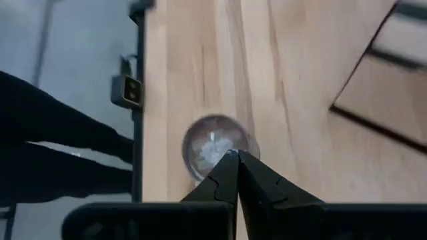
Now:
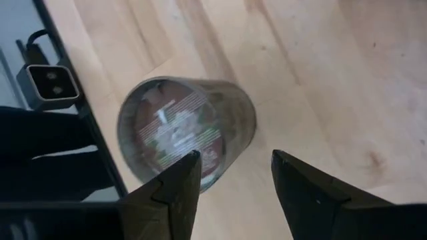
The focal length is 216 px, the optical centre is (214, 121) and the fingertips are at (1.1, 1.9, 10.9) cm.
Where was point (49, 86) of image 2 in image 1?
[129, 91]
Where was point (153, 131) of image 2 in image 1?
[202, 143]
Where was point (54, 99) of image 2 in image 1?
[128, 100]
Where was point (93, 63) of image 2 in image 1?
[160, 88]
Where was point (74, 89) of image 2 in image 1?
[140, 99]
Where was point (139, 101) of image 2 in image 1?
[201, 124]
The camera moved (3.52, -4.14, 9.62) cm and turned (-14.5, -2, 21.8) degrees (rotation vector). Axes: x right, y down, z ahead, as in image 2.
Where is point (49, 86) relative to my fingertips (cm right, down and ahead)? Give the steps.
Match in image 1: (129, 91)
Lens distortion: small
Corrected for the turn = (129, 91) rotated by (14.5, 2, -21.8) degrees = (118, 69)
Disparity in x = 118 - 49 = 69 px
Pixels from centre = 118 - 214 = -96 px
Depth = (focal length * move right - pixels from centre * move ahead) / disparity = (216 * 3.52 - (-96) * 9.62) / 69 = (760.32 - (-923.52)) / 69 = 1683.84 / 69 = 24.4 cm
Right of the camera ~ -19.0 cm
Down from the camera ~ -4.0 cm
From the fingertips = (right, down, depth) - fingertips = (-19.0, -4.0, 24.4) - (1.1, 1.9, 10.9) = (-20.1, -5.9, 13.5) cm
Between the fingers? no
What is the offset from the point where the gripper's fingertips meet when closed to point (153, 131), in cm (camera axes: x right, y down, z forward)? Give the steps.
Match in image 1: (202, 143)
Lens distortion: small
Corrected for the turn = (202, 143) rotated by (14.5, 2, -21.8) degrees = (208, 91)
Disparity in x = 208 - 153 = 55 px
Pixels from centre = 208 - 214 = -6 px
Depth = (focal length * move right - pixels from centre * move ahead) / disparity = (216 * 3.52 - (-6) * 9.62) / 55 = (760.32 - (-57.72)) / 55 = 818.04 / 55 = 14.9 cm
Right of the camera = (x - centre x) * depth / focal length = (153 - 214) * 14.9 / 216 = -4.2 cm
Down from the camera = (y - centre y) * depth / focal length = (131 - 121) * 14.9 / 216 = 0.7 cm
From the fingertips = (right, down, depth) - fingertips = (-4.2, 0.7, 14.9) - (1.1, 1.9, 10.9) = (-5.3, -1.2, 4.0) cm
Between the fingers? no
